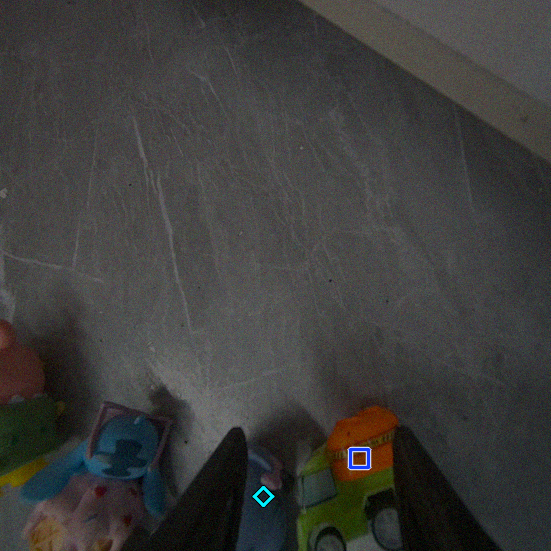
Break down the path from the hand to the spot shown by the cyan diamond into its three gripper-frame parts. left: 1.9cm, down: 3.1cm, forward: 0.3cm
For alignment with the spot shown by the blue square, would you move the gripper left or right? right
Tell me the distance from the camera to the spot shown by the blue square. 11.1cm
